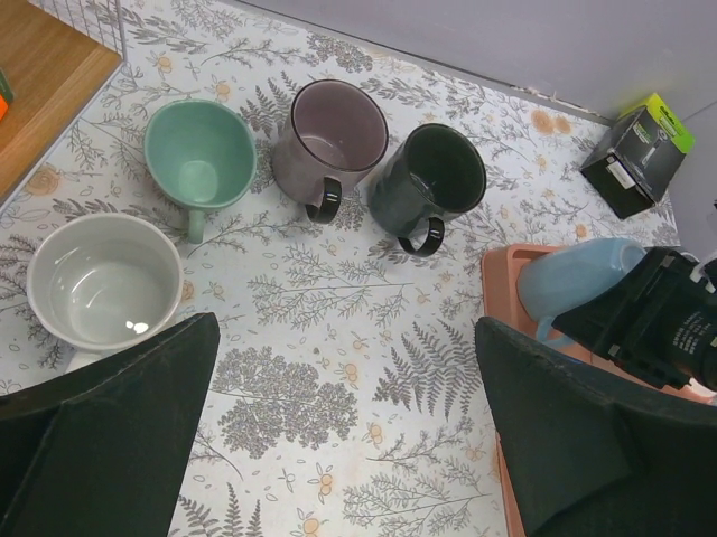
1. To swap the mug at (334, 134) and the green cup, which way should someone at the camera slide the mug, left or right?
left
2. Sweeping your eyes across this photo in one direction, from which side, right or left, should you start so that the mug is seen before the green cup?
right
